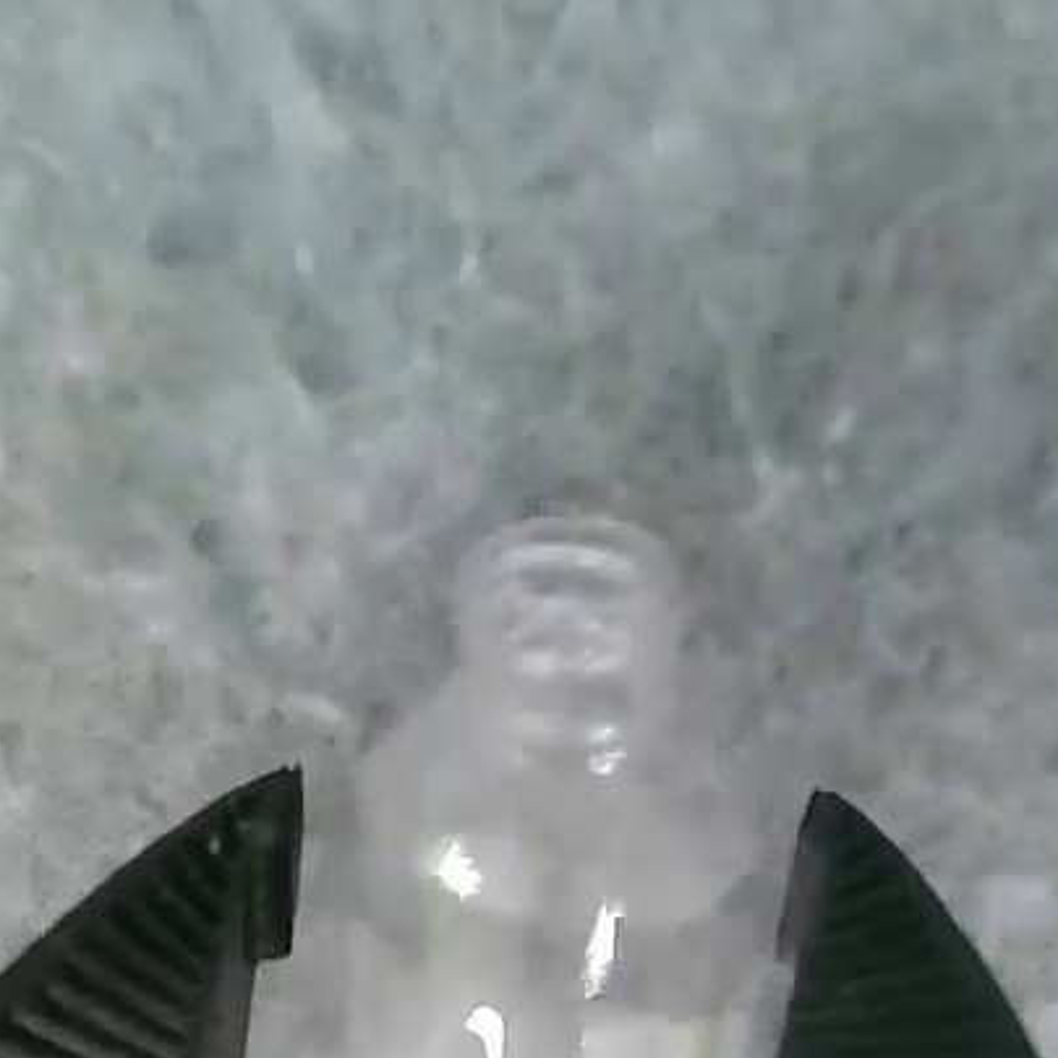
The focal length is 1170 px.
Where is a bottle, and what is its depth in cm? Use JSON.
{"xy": [560, 957], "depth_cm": 13.8}
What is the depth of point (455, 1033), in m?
0.145
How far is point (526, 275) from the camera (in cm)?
11.1
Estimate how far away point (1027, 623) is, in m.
0.123
